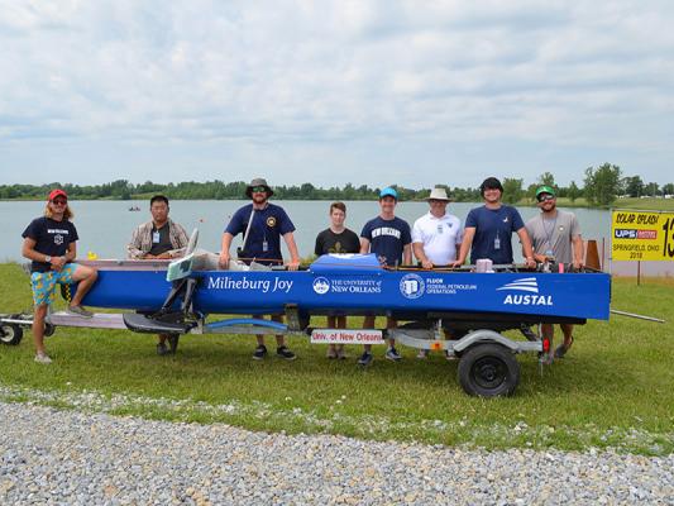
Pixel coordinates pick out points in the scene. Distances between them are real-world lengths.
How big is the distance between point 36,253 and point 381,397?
3698mm

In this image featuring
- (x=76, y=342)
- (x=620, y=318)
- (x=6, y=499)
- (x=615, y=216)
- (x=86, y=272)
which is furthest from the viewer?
(x=615, y=216)

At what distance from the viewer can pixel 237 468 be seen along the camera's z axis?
3.84 meters

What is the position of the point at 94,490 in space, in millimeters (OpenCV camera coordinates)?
(-1405, 1372, 3562)

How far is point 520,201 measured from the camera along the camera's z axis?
55349mm

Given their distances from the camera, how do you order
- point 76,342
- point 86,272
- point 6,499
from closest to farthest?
point 6,499 → point 86,272 → point 76,342

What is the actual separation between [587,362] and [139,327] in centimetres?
466

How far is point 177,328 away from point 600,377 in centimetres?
409

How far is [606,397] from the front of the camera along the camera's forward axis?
536 centimetres

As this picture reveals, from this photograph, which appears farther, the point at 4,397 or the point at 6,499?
the point at 4,397

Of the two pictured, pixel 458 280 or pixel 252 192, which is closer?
pixel 458 280

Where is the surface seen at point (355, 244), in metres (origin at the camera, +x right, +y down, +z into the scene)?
(0.20, -0.09, 6.51)

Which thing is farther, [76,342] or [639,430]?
[76,342]

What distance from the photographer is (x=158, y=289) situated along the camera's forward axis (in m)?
5.95

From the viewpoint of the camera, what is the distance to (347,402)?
515cm

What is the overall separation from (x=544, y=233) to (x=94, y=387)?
4.61 m

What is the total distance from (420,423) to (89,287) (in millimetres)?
3533

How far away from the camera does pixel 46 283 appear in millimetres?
6250

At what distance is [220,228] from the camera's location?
112ft

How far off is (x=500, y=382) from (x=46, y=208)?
4761 millimetres

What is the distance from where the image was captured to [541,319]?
550 centimetres

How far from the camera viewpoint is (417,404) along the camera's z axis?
16.9 feet

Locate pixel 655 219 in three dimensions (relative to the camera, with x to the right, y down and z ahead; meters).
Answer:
(6.35, -0.67, 12.42)
